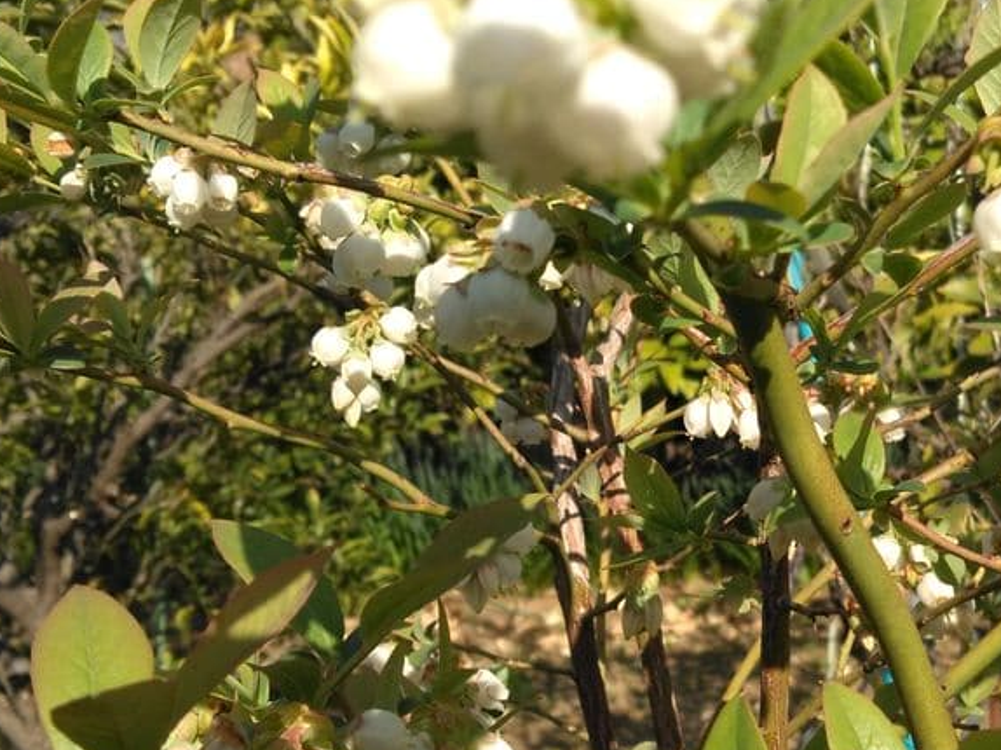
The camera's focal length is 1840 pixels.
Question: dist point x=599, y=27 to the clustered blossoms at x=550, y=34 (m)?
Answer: 0.008 m

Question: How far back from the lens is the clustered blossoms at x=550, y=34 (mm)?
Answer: 150 mm

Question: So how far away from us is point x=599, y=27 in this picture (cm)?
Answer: 15.8 cm

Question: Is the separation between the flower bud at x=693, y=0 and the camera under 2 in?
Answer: No

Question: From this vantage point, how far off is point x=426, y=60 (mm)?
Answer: 154 mm

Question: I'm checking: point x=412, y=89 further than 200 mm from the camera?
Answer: No

